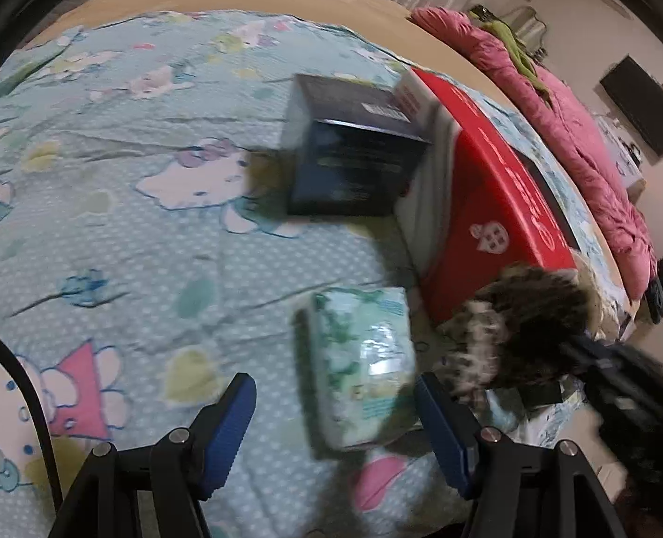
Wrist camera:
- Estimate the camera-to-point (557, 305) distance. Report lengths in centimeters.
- About 9.8 cm
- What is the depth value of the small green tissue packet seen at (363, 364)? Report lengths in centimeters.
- About 11.6 cm
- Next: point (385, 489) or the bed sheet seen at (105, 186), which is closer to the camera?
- Point (385, 489)
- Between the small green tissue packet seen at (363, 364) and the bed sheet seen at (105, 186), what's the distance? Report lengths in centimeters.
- About 18.3 cm
